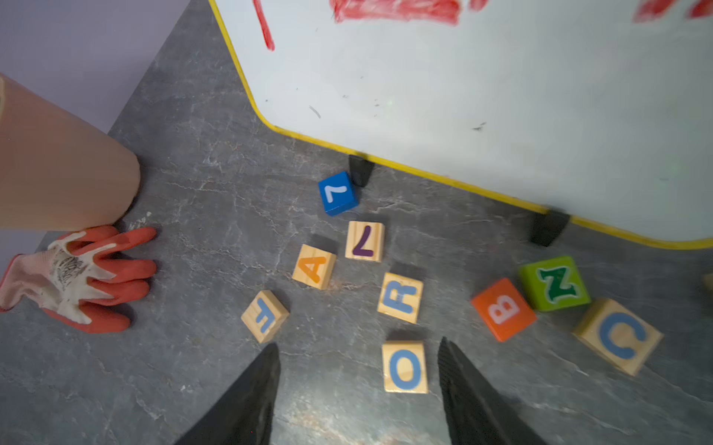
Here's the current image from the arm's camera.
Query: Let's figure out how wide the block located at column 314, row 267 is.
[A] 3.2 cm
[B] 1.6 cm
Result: A
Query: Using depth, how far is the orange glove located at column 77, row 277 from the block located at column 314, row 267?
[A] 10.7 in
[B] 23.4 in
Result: A
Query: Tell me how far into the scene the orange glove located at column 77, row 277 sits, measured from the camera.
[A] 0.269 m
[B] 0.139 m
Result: A
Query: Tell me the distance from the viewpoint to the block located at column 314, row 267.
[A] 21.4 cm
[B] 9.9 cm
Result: A
